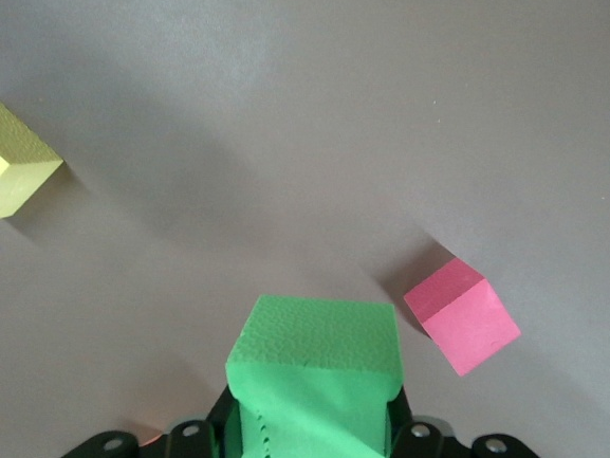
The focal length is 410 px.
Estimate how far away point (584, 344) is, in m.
0.40
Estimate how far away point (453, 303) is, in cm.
30.4
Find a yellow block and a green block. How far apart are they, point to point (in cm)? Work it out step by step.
Yellow block: pixel (29, 161), depth ≈ 27.2 cm
Green block: pixel (313, 366), depth ≈ 13.1 cm
Difference across the image ≈ 22.3 cm
Depth difference = 27.2 - 13.1 = 14.1 cm
Straight-line distance = √(difference across the image² + depth difference²) = √(22.3² + 14.1²) = 26.4 cm
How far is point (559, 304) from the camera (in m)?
0.38
